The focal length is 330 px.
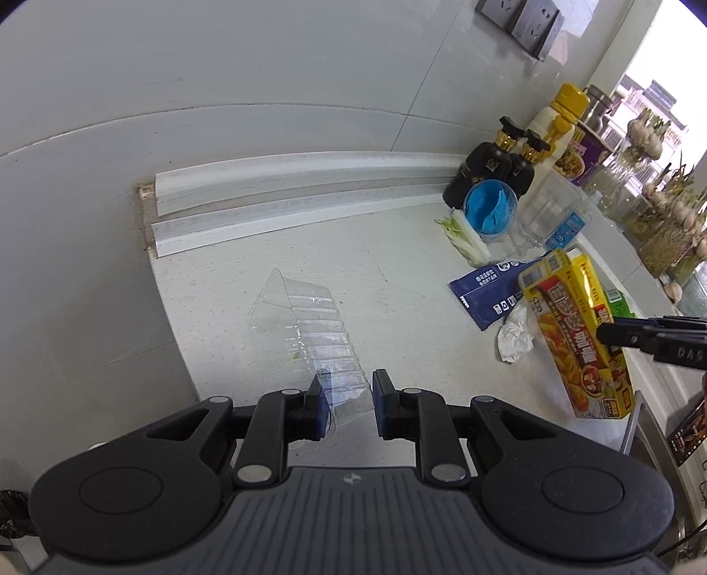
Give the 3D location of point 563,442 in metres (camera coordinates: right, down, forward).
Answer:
(0.053, 0.036, 0.062)

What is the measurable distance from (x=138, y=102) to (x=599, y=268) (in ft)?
2.003

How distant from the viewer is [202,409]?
85 millimetres

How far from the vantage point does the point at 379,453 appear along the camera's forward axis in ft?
0.629

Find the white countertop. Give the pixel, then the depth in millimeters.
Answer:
[397, 283], 293 millimeters

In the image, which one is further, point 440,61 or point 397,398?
point 440,61

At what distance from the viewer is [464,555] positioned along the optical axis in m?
0.037

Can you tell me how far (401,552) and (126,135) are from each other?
0.771ft

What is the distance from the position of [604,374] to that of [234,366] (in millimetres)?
299

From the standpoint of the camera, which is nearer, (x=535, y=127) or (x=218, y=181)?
(x=218, y=181)

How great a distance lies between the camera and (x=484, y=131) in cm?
38.6

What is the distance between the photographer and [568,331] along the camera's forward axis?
0.244 metres

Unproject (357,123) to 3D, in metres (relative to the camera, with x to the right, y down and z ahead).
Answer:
(0.007, -0.160, 0.269)

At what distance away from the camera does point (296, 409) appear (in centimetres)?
9.7

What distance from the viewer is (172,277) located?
0.216 meters

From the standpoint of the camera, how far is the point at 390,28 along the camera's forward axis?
19.5 centimetres

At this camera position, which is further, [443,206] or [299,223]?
[443,206]

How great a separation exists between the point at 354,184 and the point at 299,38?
167 millimetres

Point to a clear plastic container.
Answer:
(305, 319)
